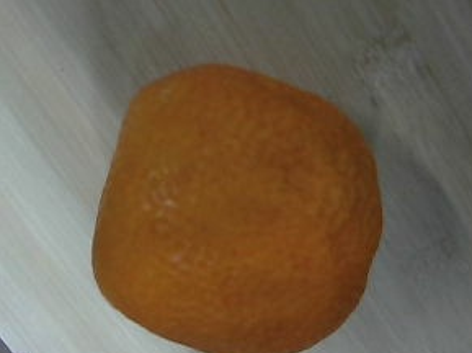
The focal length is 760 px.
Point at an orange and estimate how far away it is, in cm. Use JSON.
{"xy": [237, 232], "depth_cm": 17.2}
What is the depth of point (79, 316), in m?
0.25
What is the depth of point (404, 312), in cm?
24.2
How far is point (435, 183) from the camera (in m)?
0.23
